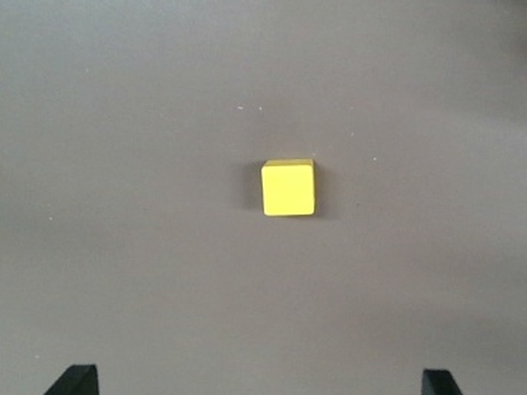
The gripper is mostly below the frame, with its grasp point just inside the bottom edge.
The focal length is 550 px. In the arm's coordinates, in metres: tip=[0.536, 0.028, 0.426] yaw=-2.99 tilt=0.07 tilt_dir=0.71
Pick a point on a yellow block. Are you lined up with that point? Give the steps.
Yellow block: pixel (287, 179)
Where the gripper would land: (308, 184)
Gap right in the image: about -0.020 m
Gap up in the image: about 0.005 m
Image right, in the arm's axes = (cos(yaw), sin(yaw)) = (cos(-2.99), sin(-2.99)) = (-0.989, -0.151)
Image up, in the arm's axes = (-sin(yaw), cos(yaw)) = (0.151, -0.989)
Move = gap right * image right + gap up * image up = -0.020 * (-0.989, -0.151) + 0.005 * (0.151, -0.989) = (0.021, -0.002) m
Goal = tip + move = (0.536, 0.028) + (0.021, -0.002) = (0.557, 0.026) m
Length of the move = sqrt(0.021^2 + (-0.002)^2) = 0.021 m
Lined up (within 0.02 m)? 0.021 >= 0.02, so no
